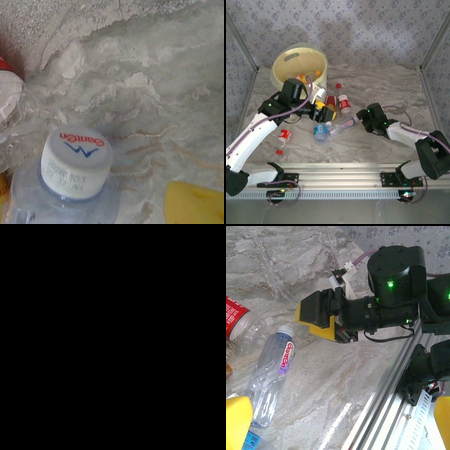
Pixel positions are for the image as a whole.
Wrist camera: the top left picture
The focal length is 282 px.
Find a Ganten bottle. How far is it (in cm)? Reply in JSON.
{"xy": [75, 166], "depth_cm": 11.6}
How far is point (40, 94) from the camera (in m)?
0.184
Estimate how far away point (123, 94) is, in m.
0.139
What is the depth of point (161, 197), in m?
0.138
